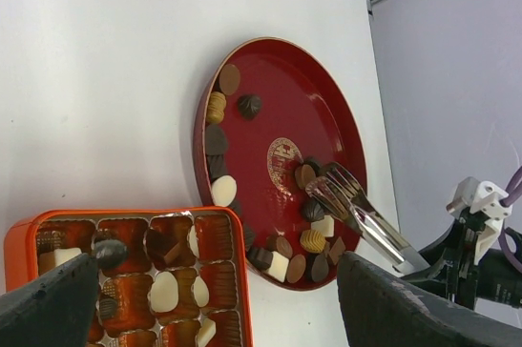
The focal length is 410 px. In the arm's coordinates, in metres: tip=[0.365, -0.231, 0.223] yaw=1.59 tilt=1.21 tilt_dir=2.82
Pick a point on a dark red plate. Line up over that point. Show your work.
Dark red plate: at (302, 126)
Going straight down, the gripper lands at: (33, 277)
Gap right in the picture ≈ 0.321 m
Gap up in the picture ≈ 0.200 m
Picture right, in the arm's axes = (cos(yaw), sin(yaw)) = (cos(1.59), sin(1.59)) = (-0.019, 1.000)
Picture up, in the arm's axes = (-sin(yaw), cos(yaw)) = (-1.000, -0.019)
Move = gap right × picture right + gap up × picture up = 0.321 × (-0.019, 1.000) + 0.200 × (-1.000, -0.019) = (-0.206, 0.317) m
Target = tip + move = (0.365, -0.231) + (-0.206, 0.317) = (0.159, 0.086) m
Distance to move = √((-0.206)² + 0.317²) = 0.378 m
Lined up to begin with (within 0.02 m)? 0.378 ≥ 0.02, so no
